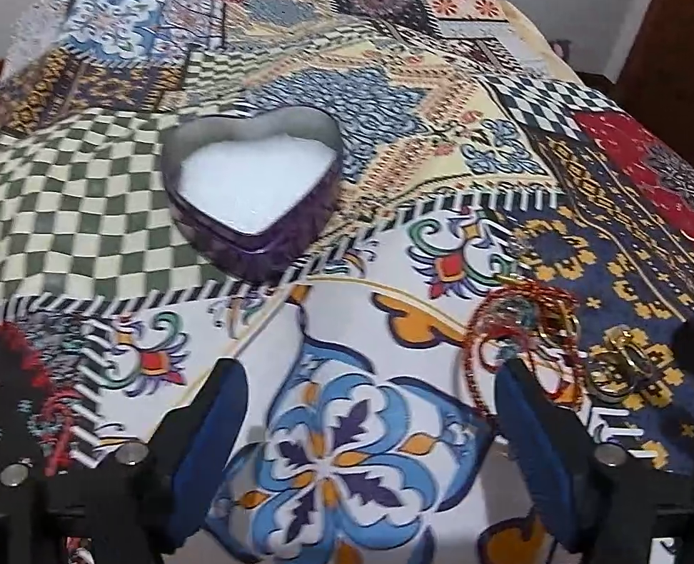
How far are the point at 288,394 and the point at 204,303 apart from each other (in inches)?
2.66

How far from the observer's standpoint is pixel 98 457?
0.141 meters

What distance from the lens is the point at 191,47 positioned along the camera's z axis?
1.368 feet

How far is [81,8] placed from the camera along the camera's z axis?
0.358 metres

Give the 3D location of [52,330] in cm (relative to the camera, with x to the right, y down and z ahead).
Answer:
(-14.1, 2.5, 17.5)

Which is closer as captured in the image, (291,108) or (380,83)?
(291,108)

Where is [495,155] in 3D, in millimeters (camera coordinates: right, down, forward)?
(86, -73, 236)

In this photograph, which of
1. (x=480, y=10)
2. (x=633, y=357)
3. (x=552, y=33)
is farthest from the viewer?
(x=552, y=33)

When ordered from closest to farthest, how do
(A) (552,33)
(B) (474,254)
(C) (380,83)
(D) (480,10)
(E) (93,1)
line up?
(B) (474,254) < (C) (380,83) < (E) (93,1) < (D) (480,10) < (A) (552,33)

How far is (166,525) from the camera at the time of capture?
0.065 m

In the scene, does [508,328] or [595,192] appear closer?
[508,328]

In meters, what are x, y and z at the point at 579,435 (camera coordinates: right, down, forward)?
(0.048, 0.033, 0.078)

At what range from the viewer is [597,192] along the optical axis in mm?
250

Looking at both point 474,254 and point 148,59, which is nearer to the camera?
point 474,254

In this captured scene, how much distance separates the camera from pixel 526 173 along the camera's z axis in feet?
0.739

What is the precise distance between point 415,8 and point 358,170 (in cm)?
49.4

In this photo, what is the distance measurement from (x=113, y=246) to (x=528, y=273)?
213mm

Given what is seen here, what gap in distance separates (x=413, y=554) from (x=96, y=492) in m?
0.082

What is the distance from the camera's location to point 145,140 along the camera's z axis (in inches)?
10.23

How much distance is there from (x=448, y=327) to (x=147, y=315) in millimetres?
138

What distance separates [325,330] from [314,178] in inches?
3.43

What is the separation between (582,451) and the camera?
74mm

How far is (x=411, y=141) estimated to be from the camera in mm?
255
